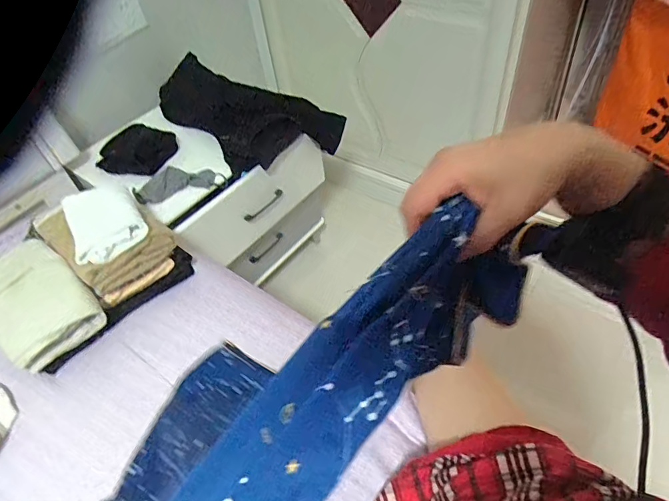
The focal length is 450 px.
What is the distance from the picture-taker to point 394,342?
25.6cm

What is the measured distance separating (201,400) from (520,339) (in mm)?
1192

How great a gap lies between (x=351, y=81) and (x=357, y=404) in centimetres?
133.2

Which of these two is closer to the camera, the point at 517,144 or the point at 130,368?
the point at 517,144

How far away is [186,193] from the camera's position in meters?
0.988

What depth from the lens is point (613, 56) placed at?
4.086 feet

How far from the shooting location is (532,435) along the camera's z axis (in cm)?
51.6

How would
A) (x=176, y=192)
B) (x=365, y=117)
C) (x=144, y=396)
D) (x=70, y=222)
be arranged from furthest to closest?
(x=365, y=117) > (x=176, y=192) > (x=70, y=222) > (x=144, y=396)

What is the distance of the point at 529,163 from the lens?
0.947 ft

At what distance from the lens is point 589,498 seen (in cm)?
43.3

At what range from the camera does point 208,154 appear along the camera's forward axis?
3.440 ft

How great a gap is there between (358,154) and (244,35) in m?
0.526

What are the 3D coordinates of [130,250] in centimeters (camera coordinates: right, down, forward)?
(-34.5, -0.1, 76.6)

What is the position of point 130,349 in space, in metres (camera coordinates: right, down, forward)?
(-0.341, 0.166, 0.757)

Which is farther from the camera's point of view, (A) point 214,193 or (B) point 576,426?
(B) point 576,426

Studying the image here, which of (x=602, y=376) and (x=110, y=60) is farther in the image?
(x=602, y=376)

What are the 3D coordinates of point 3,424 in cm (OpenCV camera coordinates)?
(-49.1, 25.7, 67.0)

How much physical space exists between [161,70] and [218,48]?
0.296 meters

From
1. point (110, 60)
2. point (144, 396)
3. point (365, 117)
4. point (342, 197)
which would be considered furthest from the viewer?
point (342, 197)

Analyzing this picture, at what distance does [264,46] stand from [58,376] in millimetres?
1156

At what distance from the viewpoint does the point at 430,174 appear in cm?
29.5

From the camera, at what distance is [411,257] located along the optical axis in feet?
0.911

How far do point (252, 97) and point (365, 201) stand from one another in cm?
62.0
